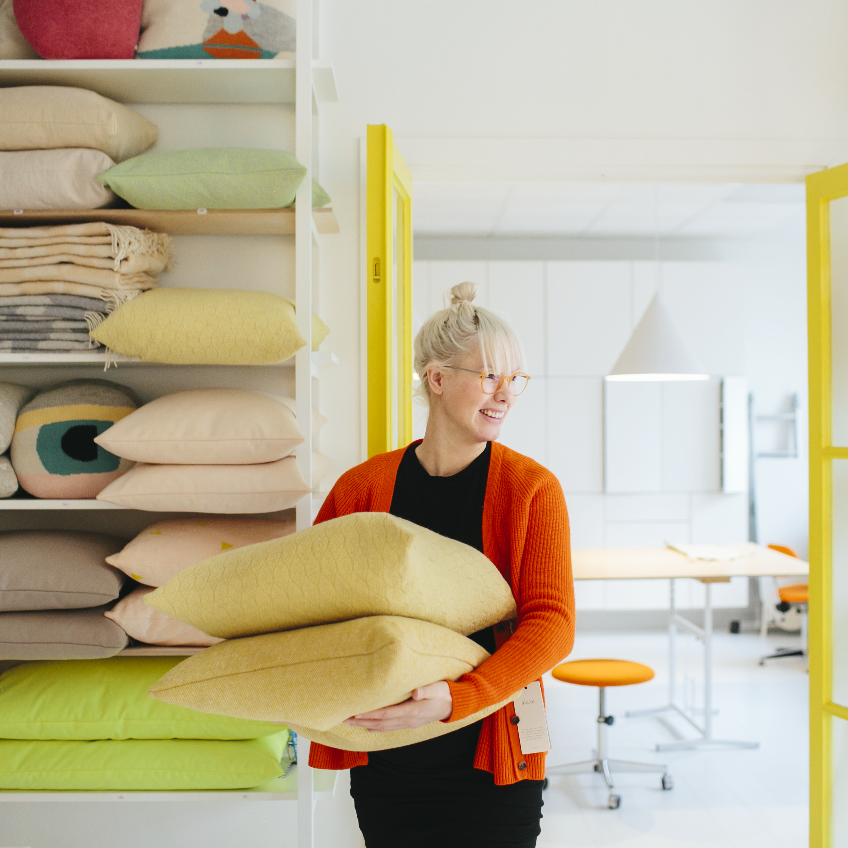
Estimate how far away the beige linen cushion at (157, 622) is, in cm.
178.2
